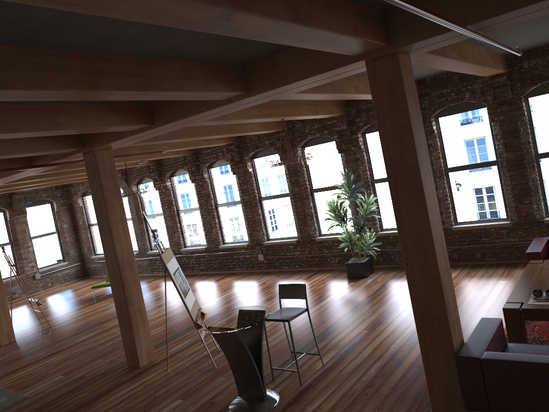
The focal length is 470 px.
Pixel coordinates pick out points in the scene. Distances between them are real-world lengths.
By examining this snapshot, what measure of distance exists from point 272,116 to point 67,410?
4.79 metres

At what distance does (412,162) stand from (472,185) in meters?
5.10

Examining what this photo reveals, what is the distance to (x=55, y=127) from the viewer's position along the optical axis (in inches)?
179

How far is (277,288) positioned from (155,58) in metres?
6.54

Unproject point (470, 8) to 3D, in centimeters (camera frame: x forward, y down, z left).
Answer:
(336, -124, -139)

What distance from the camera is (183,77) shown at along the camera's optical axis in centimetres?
395

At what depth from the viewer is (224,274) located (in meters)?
11.8

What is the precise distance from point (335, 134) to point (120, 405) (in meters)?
6.22

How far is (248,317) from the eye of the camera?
485cm

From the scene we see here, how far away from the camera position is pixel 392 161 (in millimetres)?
3996

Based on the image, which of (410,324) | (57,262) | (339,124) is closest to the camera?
(410,324)

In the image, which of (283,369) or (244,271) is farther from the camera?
(244,271)

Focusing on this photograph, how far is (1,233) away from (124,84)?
42.9 ft

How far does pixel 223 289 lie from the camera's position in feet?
33.7

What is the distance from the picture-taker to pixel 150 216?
13.8 meters

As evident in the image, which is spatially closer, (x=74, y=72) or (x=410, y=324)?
(x=74, y=72)

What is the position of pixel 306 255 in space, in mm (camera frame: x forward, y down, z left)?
(10483, 1579, -716)

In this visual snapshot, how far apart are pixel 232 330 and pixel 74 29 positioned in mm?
2999

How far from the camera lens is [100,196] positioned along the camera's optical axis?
6.55 metres

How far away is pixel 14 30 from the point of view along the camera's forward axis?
2634 millimetres

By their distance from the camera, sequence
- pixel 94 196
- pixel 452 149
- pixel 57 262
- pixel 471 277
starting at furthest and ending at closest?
pixel 57 262 > pixel 452 149 > pixel 471 277 > pixel 94 196

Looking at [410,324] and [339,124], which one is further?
[339,124]

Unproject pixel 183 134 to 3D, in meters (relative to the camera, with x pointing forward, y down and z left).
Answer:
(7.83, -0.81, 1.50)
